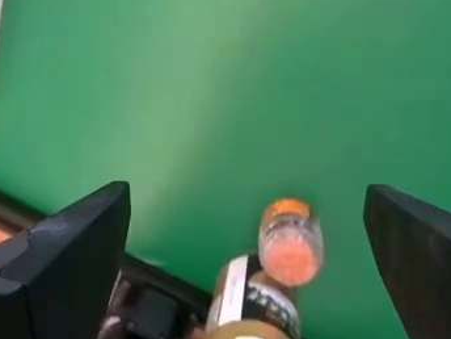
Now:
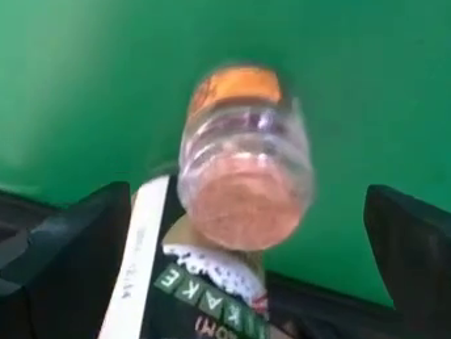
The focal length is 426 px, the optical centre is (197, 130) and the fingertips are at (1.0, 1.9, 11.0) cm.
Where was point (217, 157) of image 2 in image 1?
[277, 237]
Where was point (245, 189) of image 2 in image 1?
[290, 252]
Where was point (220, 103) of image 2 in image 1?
[280, 214]
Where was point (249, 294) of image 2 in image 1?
[291, 311]
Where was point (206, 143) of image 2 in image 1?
[272, 231]
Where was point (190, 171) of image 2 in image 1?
[265, 243]
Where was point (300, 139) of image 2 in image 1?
[318, 235]
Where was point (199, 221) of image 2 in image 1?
[268, 267]
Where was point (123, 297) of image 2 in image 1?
[229, 304]
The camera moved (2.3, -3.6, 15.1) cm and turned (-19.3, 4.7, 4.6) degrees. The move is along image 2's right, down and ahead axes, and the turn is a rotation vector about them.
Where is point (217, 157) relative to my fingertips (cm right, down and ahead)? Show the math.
Match in image 1: (277, 237)
Lens distortion: small
Without the rotation = (277, 237) rotated by (19.3, -4.7, -4.6) degrees = (242, 86)
Disparity in y = 86 − 157 = -71 px
Pixels from centre = 86 − 130 = -44 px
Depth = (focal length × move down − pixels from centre × move ahead) ÷ disparity = (426 × (-3.6) − (-44) × 15.1) ÷ (-71) = (-1533.6 − (-664.4)) ÷ (-71) = -869.2 ÷ (-71) = 12.2 cm
Right of the camera = (x − centre x) × depth ÷ focal length = (217 − 197) × 12.2 ÷ 426 = 0.6 cm
Down from the camera = (y − centre y) × depth ÷ focal length = (157 − 130) × 12.2 ÷ 426 = 0.8 cm
Offset = (right, down, depth) − fingertips = (0.6, 0.8, 12.2) − (1.0, 1.9, 11.0) = (-0.4, -1.1, 1.2) cm
Between the fingers? no
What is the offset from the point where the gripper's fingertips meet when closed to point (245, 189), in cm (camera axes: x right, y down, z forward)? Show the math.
Match in image 1: (290, 252)
Lens distortion: small
Without the rotation = (290, 252) rotated by (19.3, -4.7, -4.6) degrees = (254, 99)
Disparity in y = 99 − 189 = -90 px
Pixels from centre = 99 − 130 = -31 px
Depth = (focal length × move down − pixels from centre × move ahead) ÷ disparity = (426 × (-3.6) − (-31) × 15.1) ÷ (-90) = (-1533.6 − (-468.1)) ÷ (-90) = -1065.5 ÷ (-90) = 11.8 cm
Right of the camera = (x − centre x) × depth ÷ focal length = (245 − 197) × 11.8 ÷ 426 = 1.3 cm
Down from the camera = (y − centre y) × depth ÷ focal length = (189 − 130) × 11.8 ÷ 426 = 1.6 cm
Offset = (right, down, depth) − fingertips = (1.3, 1.6, 11.8) − (1.0, 1.9, 11.0) = (0.3, -0.3, 0.8) cm
Between the fingers? maybe
